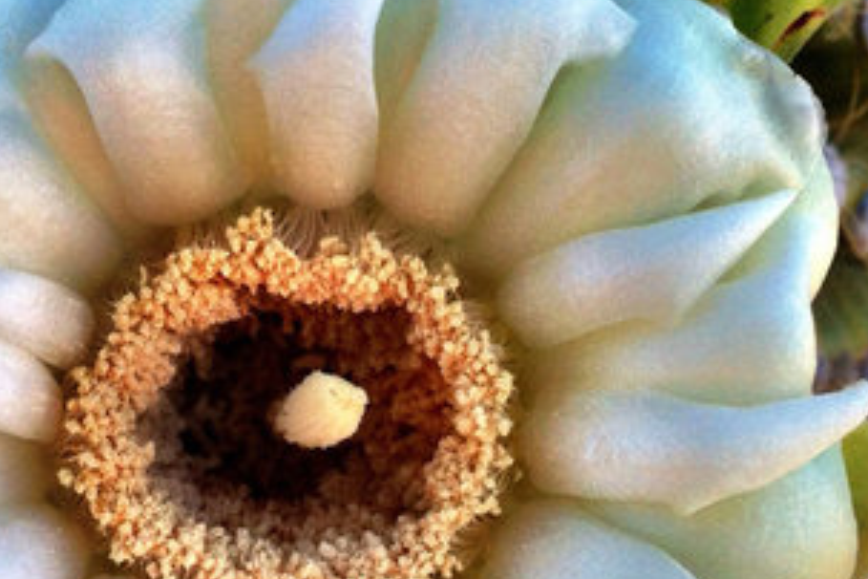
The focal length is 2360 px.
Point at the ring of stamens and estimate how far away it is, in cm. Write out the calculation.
Location: (227, 442)
Edges: (67, 425), (508, 425)
Size in pixels = 508 − 67 = 441 px
Actual size ≈ 3.6 cm
Distance from the camera = focal length × actual size ÷ size in pixels = 2360 × 3.6 ÷ 441 = 19.3 cm
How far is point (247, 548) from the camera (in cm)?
19.3
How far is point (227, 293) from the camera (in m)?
0.196
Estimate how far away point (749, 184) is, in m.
0.178
